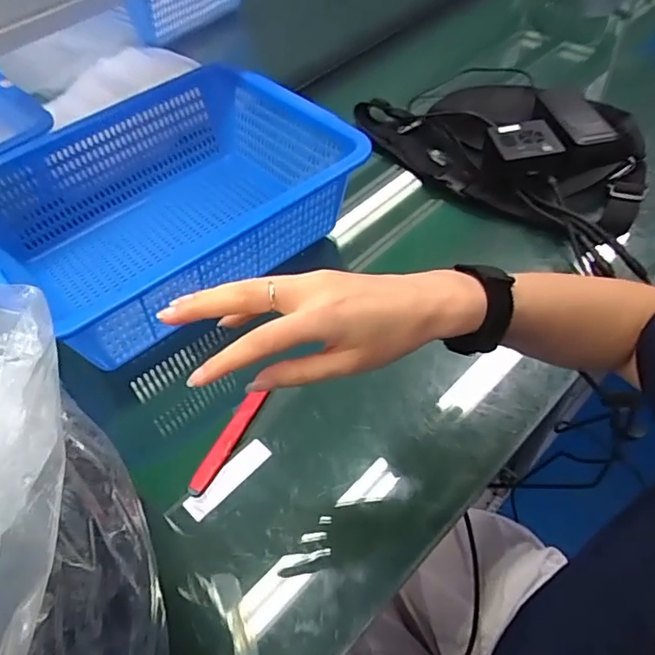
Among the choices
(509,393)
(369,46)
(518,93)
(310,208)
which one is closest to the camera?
(509,393)

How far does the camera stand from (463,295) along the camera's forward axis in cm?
34.1

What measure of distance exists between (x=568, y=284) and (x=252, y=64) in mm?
1130

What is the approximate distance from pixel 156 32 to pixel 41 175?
51.5 cm

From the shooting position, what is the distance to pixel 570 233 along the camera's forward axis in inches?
24.44

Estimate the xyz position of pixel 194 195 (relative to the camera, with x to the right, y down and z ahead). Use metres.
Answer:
(-0.181, -0.179, 0.753)

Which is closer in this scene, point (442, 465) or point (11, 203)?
point (442, 465)

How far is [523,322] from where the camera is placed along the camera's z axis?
0.375 m

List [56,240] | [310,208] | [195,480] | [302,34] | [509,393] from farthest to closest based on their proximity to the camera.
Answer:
[302,34] > [56,240] > [310,208] > [509,393] > [195,480]

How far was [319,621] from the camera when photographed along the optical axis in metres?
0.409

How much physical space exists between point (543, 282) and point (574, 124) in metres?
0.393

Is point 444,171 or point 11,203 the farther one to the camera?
point 444,171

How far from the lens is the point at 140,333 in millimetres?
551

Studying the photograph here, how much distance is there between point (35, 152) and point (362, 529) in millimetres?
552

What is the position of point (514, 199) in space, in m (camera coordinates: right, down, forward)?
(0.226, -0.154, 0.682)

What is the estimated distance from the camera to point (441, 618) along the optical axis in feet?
1.827

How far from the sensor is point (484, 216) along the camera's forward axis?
2.227 ft

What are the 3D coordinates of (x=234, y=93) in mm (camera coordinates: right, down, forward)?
(-124, -309, 737)

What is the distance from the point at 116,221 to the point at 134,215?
0.025m

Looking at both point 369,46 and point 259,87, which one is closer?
point 259,87

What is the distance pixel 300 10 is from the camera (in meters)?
1.250

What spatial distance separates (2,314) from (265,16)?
110.4 cm

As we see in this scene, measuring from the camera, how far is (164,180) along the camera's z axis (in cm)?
74.4
